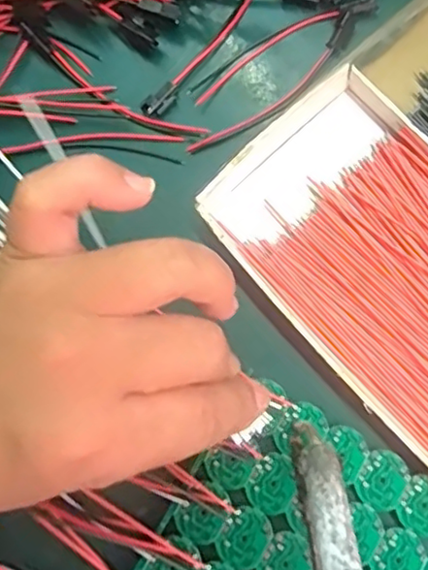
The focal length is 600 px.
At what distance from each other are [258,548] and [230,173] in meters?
0.148

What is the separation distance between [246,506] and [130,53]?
0.209m

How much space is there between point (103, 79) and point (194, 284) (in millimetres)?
148

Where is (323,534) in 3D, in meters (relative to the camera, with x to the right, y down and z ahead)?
(0.036, 0.077, 0.199)

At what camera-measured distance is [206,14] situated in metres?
0.292

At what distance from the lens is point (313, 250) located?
254 mm

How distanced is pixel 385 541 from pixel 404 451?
1.35 inches

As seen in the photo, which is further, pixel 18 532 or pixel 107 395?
pixel 18 532

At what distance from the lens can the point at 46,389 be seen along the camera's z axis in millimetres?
176

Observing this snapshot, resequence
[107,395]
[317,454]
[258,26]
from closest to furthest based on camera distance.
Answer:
[107,395] < [317,454] < [258,26]

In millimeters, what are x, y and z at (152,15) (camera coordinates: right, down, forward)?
(-29, -128, 279)

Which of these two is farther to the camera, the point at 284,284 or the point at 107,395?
the point at 284,284

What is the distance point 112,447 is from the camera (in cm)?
18.2

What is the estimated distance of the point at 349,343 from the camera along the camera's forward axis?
24.2 centimetres

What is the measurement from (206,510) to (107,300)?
11.2cm

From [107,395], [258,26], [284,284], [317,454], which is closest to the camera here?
[107,395]

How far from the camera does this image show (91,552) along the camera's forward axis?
25.1 cm

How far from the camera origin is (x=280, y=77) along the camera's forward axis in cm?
27.6

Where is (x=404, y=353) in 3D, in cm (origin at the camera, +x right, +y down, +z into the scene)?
(7.7, 2.7, 24.1)

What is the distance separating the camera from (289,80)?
10.84 inches

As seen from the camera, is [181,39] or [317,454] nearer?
[317,454]

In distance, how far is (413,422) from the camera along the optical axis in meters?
0.236
